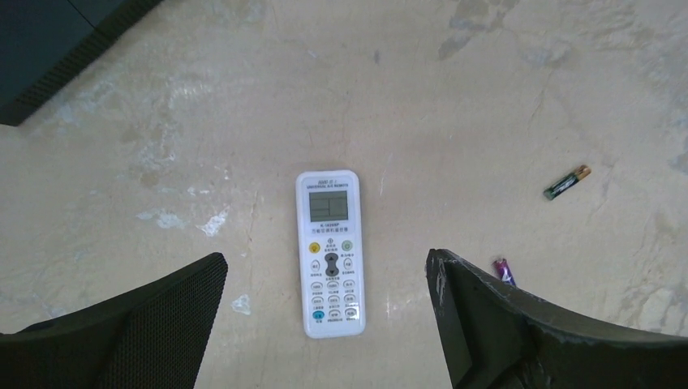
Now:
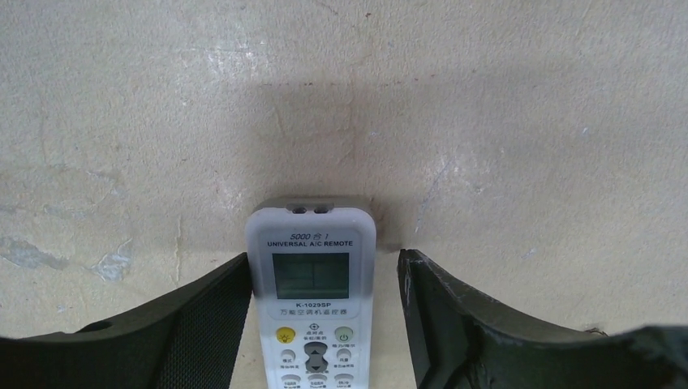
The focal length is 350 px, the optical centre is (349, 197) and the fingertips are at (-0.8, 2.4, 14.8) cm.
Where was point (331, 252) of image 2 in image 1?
[338, 190]
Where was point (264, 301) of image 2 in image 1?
[303, 224]
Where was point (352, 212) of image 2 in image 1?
[347, 171]
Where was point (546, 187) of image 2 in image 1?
[442, 166]
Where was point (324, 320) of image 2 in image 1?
[335, 236]
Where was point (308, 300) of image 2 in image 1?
[327, 221]
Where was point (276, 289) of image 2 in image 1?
[310, 215]
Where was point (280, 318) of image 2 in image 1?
[311, 236]
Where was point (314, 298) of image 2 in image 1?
[330, 220]
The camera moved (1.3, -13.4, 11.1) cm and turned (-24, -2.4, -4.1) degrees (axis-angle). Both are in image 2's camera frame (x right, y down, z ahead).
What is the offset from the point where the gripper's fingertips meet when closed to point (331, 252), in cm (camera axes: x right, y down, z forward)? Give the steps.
Same point in image 1: (338, 190)
Lens distortion: small
Without the rotation = (338, 190) rotated by (24, 2.4, 4.1) degrees = (359, 33)
Parallax in y = 33 − 252 = -219 px
Pixels from centre = 33 − 197 = -164 px
Depth = (focal length × move down − pixels from centre × move ahead) ÷ parallax = (350 × (-13.4) − (-164) × 11.1) ÷ (-219) = (-4690 − (-1820.4)) ÷ (-219) = -2869.6 ÷ (-219) = 13.1 cm
Right of the camera = (x − centre x) × depth ÷ focal length = (331 − 349) × 13.1 ÷ 350 = -0.7 cm
Down from the camera = (y − centre y) × depth ÷ focal length = (252 − 197) × 13.1 ÷ 350 = 2.1 cm
From the fingertips = (right, down, depth) − fingertips = (-0.7, 2.1, 13.1) − (-0.8, 2.4, 14.8) = (0.1, -0.3, -1.7) cm
Is that point where the fingertips would close? maybe
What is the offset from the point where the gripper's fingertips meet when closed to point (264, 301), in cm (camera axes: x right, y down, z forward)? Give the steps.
Same point in image 1: (303, 224)
Lens distortion: small
Without the rotation = (303, 224) rotated by (24, 2.4, 4.1) degrees = (319, 70)
Parallax in y = 70 − 301 = -231 px
Pixels from centre = 70 − 197 = -127 px
Depth = (focal length × move down − pixels from centre × move ahead) ÷ parallax = (350 × (-13.4) − (-127) × 11.1) ÷ (-231) = (-4690 − (-1409.7)) ÷ (-231) = -3280.3 ÷ (-231) = 14.2 cm
Right of the camera = (x − centre x) × depth ÷ focal length = (264 − 349) × 14.2 ÷ 350 = -3.4 cm
Down from the camera = (y − centre y) × depth ÷ focal length = (301 − 197) × 14.2 ÷ 350 = 4.2 cm
From the fingertips = (right, down, depth) − fingertips = (-3.4, 4.2, 14.2) − (-0.8, 2.4, 14.8) = (-2.6, 1.8, -0.6) cm
Is that point where the fingertips would close? maybe
